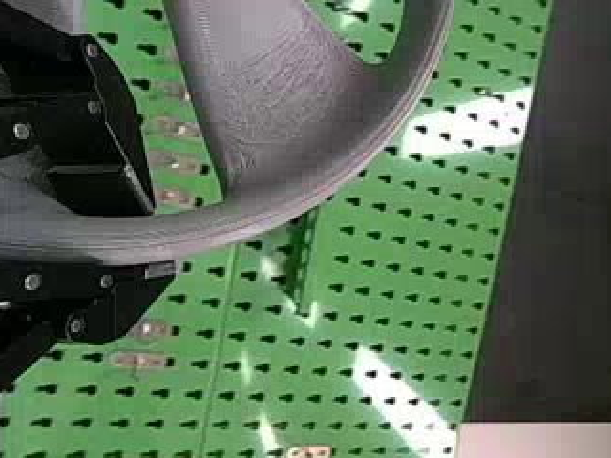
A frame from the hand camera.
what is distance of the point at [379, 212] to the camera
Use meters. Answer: Maybe 0.706 m.
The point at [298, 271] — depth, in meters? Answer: Somewhere near 0.642 m.
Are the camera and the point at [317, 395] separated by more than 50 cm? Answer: yes
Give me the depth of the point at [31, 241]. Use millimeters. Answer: Looks like 109 mm.
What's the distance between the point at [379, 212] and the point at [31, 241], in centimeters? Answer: Straight line: 62.9 cm.
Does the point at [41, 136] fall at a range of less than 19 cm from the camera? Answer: yes
